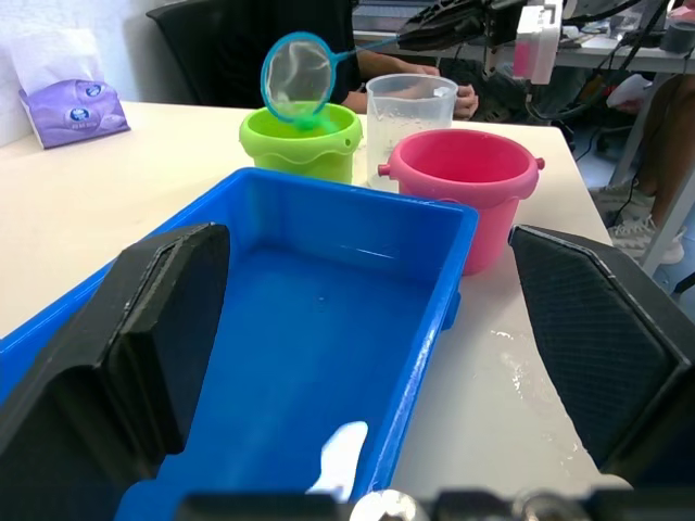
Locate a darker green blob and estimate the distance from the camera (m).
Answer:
(310, 122), 0.402 m

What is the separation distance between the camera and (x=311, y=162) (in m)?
0.358

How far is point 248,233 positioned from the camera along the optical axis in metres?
0.349

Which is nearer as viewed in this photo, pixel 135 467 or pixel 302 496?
pixel 302 496

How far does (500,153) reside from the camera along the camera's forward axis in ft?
1.140

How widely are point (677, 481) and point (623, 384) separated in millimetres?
13

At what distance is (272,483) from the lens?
199 mm

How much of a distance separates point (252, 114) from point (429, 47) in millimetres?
181

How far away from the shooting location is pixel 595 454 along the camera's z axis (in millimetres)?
69

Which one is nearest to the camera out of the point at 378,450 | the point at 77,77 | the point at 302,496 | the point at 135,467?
the point at 302,496

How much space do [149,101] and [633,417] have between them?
3.237ft

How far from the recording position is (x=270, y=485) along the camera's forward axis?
0.199 meters

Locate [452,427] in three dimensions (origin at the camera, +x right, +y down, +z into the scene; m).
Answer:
(0.060, 0.092, 0.233)

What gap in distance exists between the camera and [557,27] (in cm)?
29.4

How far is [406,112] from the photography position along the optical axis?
0.390 meters

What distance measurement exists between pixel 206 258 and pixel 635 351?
72 mm

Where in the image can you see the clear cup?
[412, 103]

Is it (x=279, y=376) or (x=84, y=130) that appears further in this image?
(x=84, y=130)

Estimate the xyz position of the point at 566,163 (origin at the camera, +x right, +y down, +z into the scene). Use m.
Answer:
(0.263, -0.114, 0.497)
